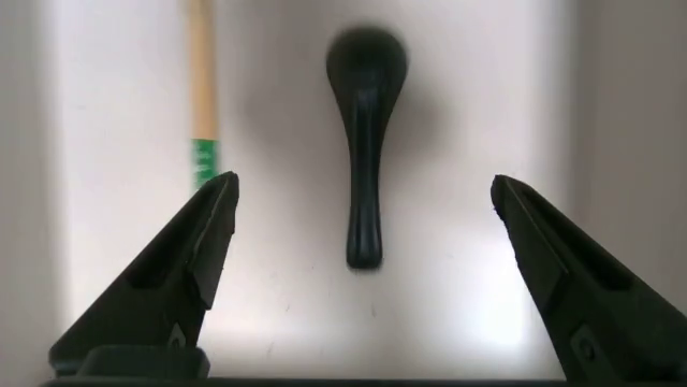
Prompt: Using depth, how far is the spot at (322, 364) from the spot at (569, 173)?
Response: About 7.9 inches.

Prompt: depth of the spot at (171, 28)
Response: About 8.7 inches.

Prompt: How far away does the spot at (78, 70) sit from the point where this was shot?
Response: About 8.9 inches.

